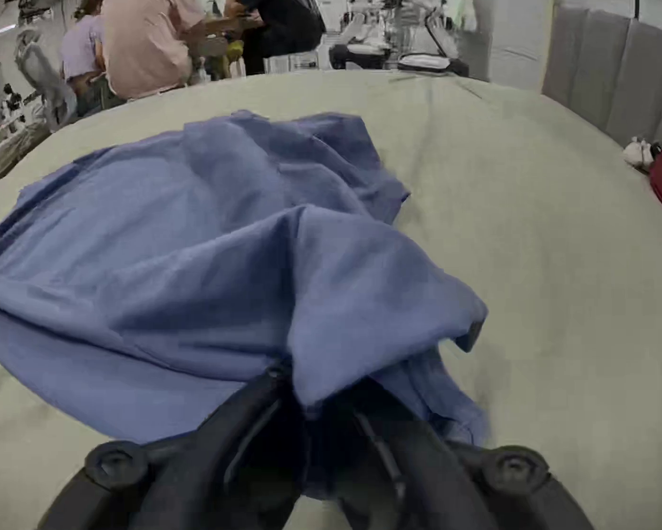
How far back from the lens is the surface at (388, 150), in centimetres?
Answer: 27.1 centimetres
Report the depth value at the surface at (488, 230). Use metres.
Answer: 0.186 metres
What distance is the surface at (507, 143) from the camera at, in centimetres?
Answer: 29.9 centimetres
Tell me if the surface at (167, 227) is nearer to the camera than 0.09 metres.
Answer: Nope
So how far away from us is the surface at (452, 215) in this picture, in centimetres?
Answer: 19.8 centimetres
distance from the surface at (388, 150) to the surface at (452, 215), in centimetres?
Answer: 11.7 centimetres
